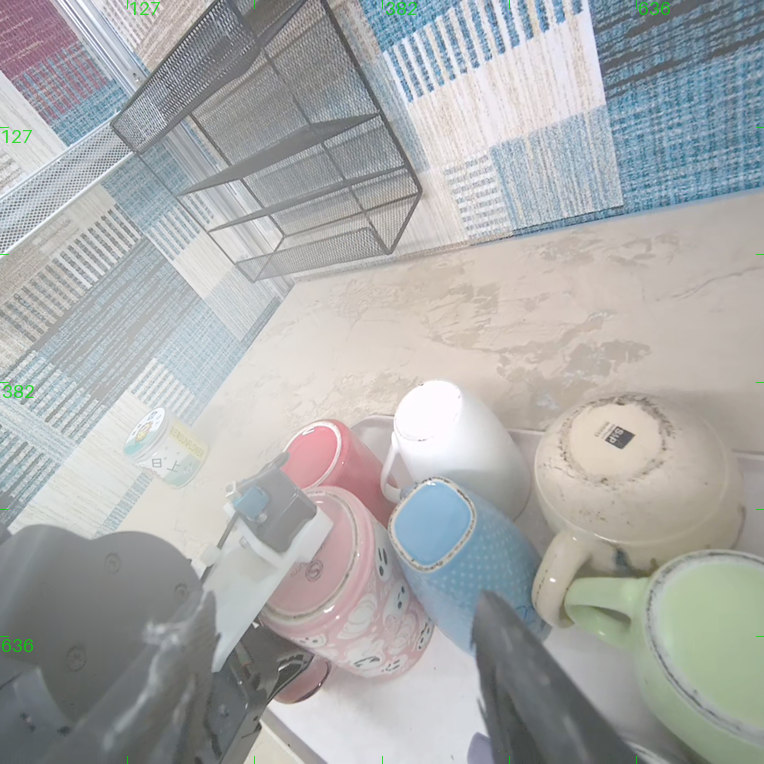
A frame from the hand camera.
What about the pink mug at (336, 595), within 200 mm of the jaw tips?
Yes
